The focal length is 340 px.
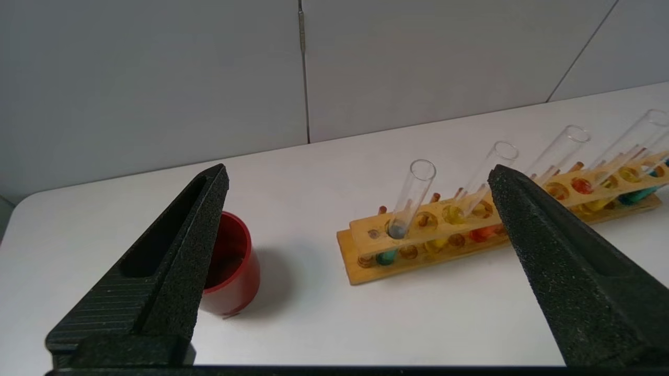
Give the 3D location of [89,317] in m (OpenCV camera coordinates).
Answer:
(-0.048, 0.026, 0.066)

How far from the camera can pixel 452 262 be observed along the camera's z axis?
39.4cm

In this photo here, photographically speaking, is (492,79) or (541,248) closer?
(541,248)

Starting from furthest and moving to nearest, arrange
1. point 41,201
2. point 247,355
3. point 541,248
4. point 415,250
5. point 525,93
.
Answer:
point 525,93 → point 41,201 → point 415,250 → point 247,355 → point 541,248

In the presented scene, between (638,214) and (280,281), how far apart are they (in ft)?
1.519

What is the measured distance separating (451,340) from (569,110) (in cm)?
43.9

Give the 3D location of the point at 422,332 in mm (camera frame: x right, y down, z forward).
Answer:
(95, 153, 348)

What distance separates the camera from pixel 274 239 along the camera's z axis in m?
0.411

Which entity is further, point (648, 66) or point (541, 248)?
point (648, 66)

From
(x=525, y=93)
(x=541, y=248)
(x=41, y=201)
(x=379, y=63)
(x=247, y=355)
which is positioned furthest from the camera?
(x=525, y=93)

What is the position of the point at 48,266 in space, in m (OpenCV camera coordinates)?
(-0.330, 0.095, 0.390)

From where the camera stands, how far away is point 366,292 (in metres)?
0.373

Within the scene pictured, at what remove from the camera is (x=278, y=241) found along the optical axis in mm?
409

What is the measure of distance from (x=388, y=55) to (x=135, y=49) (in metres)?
0.274

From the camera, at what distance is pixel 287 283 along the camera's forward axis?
379 millimetres

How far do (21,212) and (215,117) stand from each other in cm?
28.6

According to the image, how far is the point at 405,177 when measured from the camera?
46.7 centimetres

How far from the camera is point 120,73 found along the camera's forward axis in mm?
345

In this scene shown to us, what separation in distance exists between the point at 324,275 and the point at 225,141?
0.225 meters

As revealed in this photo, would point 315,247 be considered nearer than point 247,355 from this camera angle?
No

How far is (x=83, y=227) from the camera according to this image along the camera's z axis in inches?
16.54

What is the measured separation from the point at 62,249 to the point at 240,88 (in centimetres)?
29.0

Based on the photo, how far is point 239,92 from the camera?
40.0 centimetres
